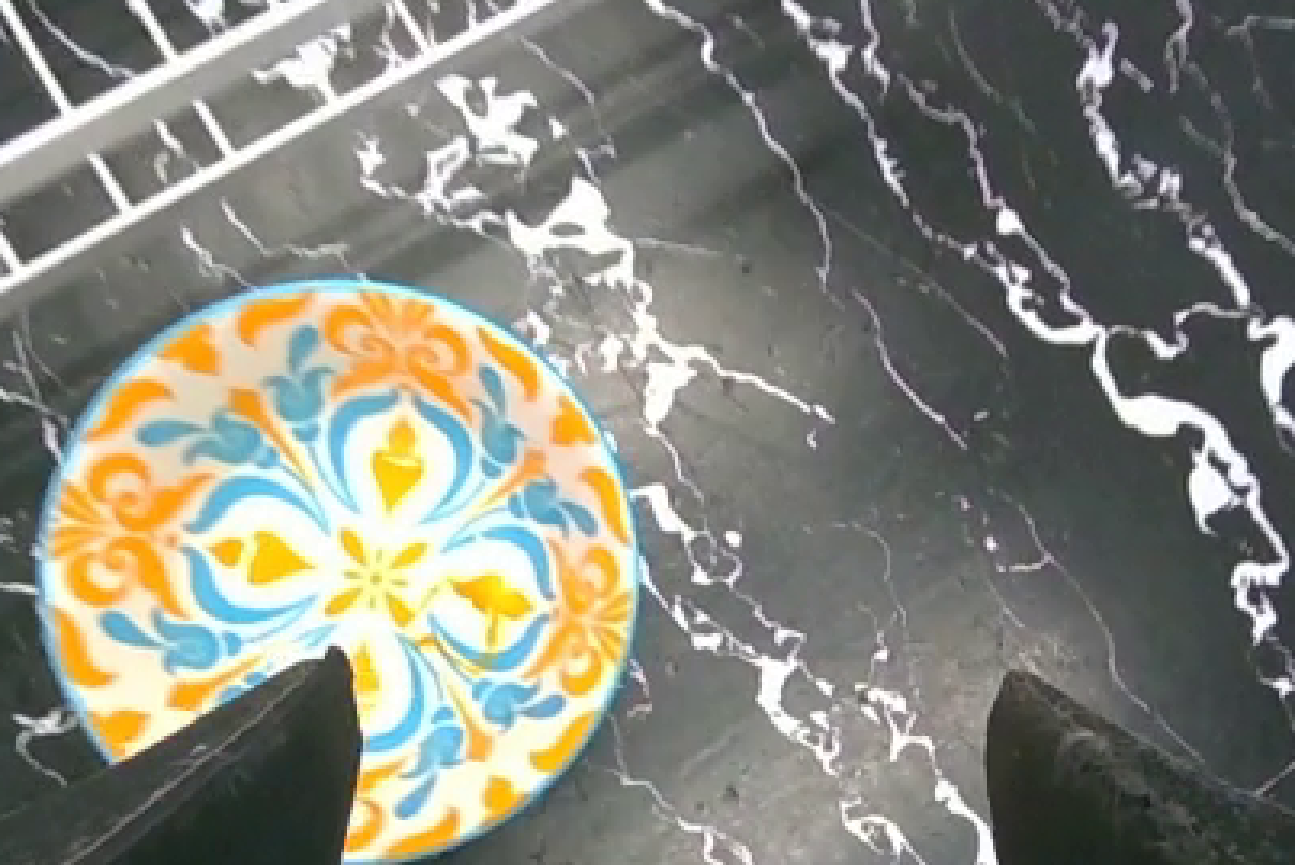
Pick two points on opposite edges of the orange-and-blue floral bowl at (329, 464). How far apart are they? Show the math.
True span ≈ 12.2 cm
Opposite edges: (75, 434), (618, 684)
Span in pixels = √((618 - 75)² + (684 - 434)²) = 598 px
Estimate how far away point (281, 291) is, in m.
0.26
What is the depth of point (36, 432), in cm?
31.5
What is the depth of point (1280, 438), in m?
0.37
